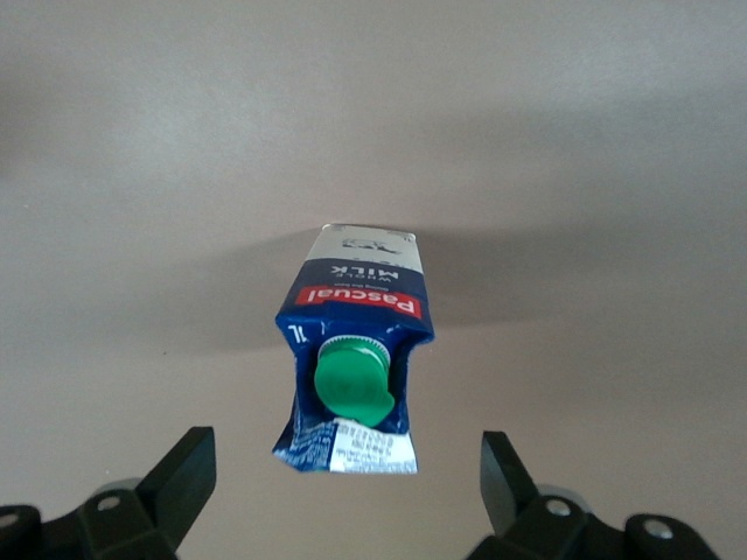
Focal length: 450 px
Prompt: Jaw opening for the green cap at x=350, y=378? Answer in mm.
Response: roughly 29 millimeters

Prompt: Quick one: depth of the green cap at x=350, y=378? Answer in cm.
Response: roughly 17.9 centimeters

